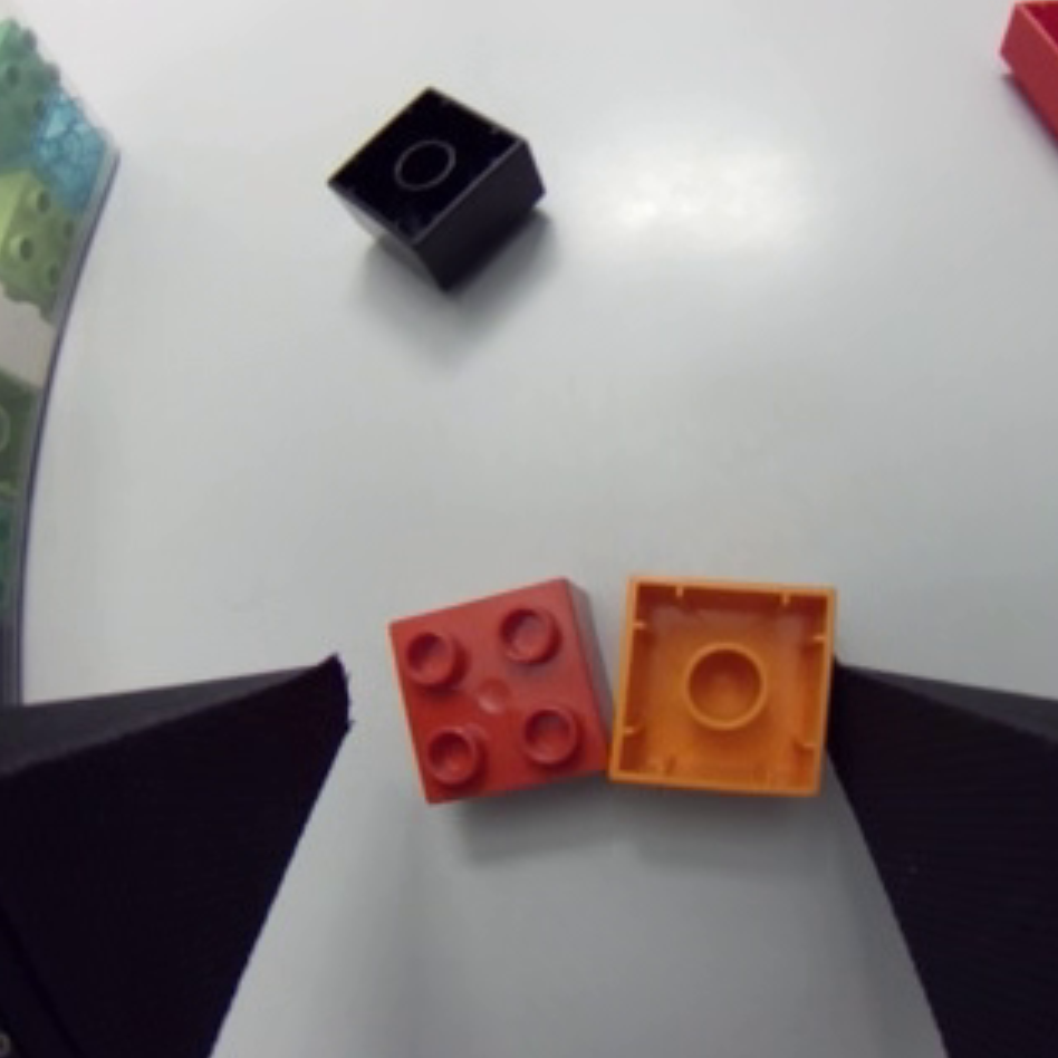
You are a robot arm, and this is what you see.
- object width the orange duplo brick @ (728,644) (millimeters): 31
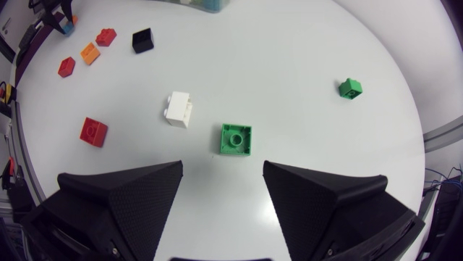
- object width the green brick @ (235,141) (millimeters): 33
